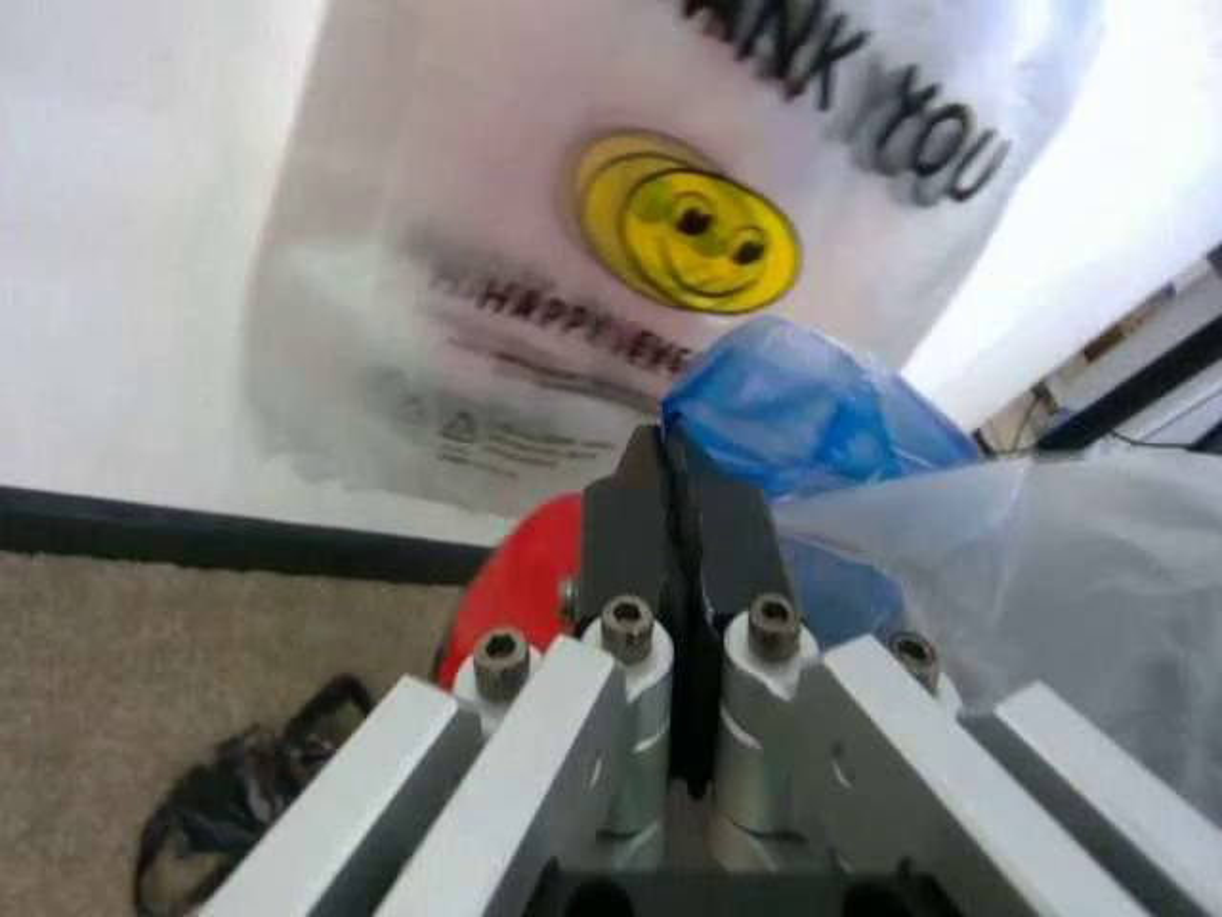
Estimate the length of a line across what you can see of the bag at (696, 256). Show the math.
Actual span ≈ 37.2 cm
Edges: (260, 256), (974, 256)
Span in the image = 974 - 260 = 714 px
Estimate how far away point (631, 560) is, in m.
0.102
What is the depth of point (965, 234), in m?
0.342
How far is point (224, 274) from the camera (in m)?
0.301
